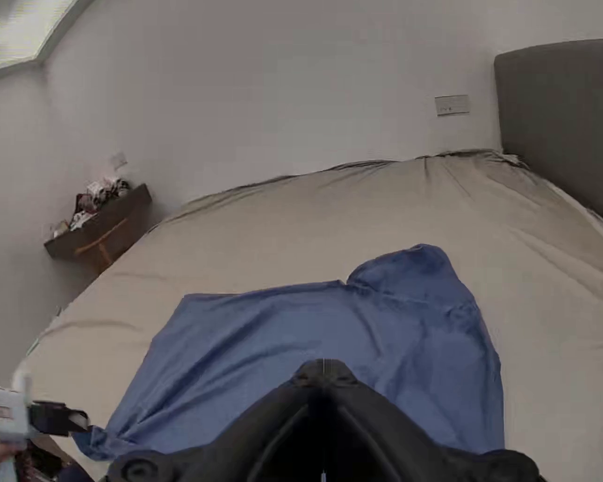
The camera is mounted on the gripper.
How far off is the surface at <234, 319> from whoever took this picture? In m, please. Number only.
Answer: 0.539
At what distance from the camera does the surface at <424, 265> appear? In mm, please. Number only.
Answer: 486
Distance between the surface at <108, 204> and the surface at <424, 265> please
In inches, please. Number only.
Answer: 71.1
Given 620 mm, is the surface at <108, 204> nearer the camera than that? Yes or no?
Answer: no
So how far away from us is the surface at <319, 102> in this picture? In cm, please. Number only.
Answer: 123.5
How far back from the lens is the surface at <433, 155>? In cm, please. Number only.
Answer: 122.5
